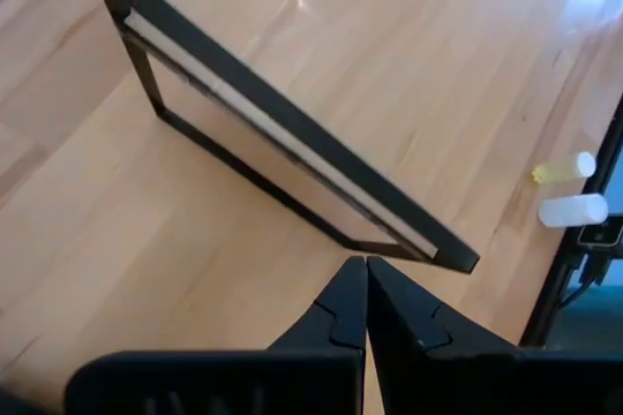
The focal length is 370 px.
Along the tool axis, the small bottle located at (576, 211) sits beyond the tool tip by 28 cm.
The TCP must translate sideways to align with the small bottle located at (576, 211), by 25 cm right.
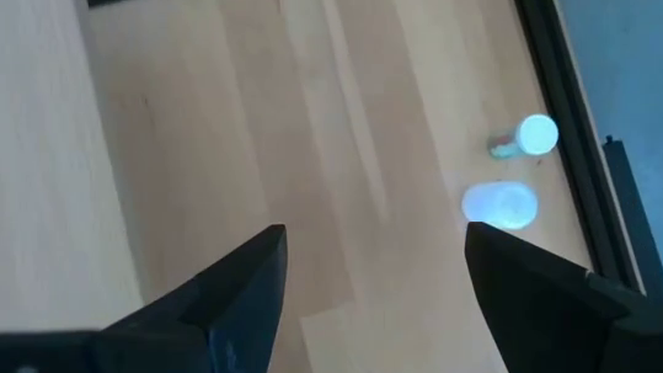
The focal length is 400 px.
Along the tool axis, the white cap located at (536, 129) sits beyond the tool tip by 16 cm.
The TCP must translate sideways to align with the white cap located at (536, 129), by 12 cm right.
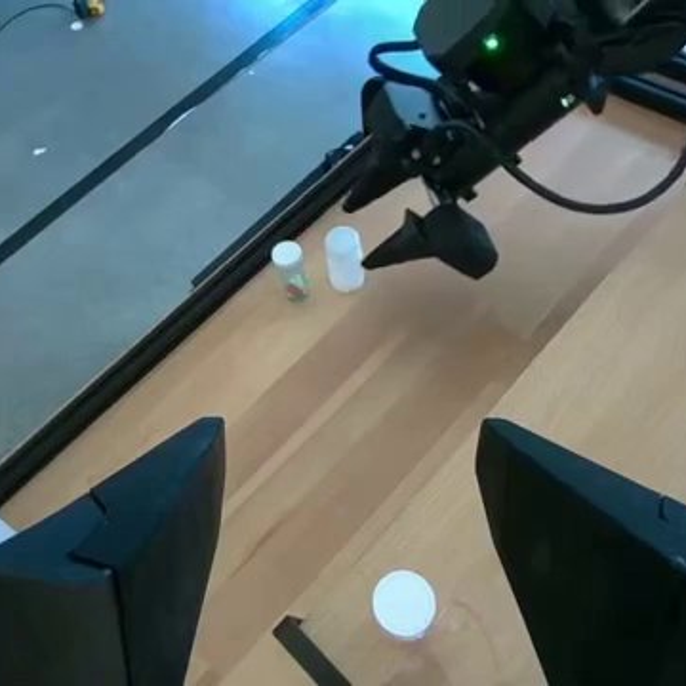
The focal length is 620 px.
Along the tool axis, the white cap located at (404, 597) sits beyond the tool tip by 11 cm.
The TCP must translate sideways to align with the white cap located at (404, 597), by 4 cm right.
